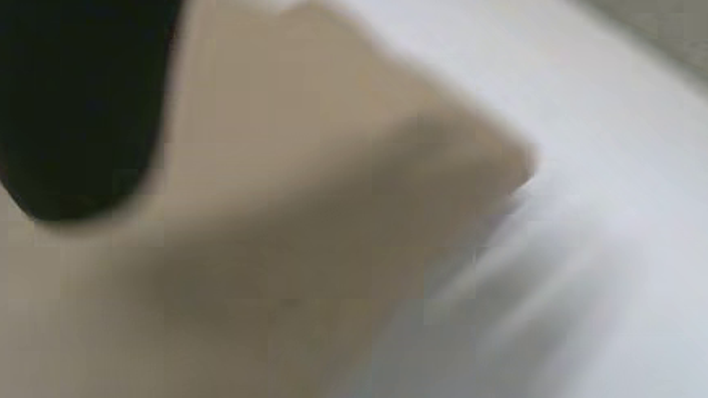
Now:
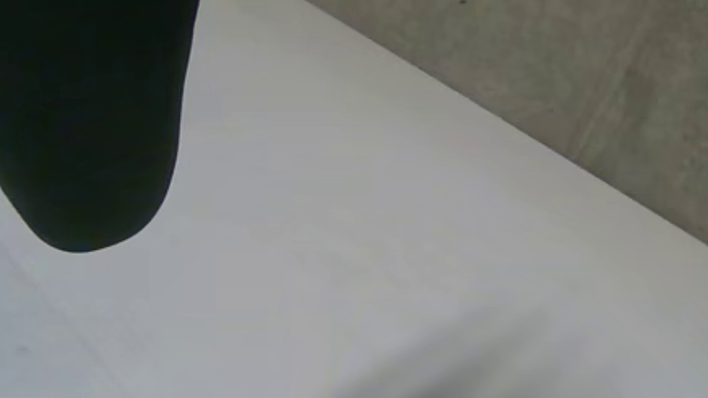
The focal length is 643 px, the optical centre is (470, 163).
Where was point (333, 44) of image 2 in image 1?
out of view
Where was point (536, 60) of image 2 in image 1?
out of view
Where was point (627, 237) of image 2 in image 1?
[627, 77]
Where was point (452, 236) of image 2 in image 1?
[424, 52]
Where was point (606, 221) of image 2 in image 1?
[606, 59]
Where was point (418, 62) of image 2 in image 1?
out of view
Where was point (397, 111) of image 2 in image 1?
out of view
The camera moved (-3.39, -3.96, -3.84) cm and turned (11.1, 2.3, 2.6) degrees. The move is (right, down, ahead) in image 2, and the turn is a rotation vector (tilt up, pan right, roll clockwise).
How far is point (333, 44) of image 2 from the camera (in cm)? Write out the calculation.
In image 1: out of view, so can't triangulate
Estimated depth ≈ 74.8 cm
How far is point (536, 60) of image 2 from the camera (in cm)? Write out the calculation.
In image 1: out of view, so can't triangulate
Estimated depth ≈ 73.1 cm
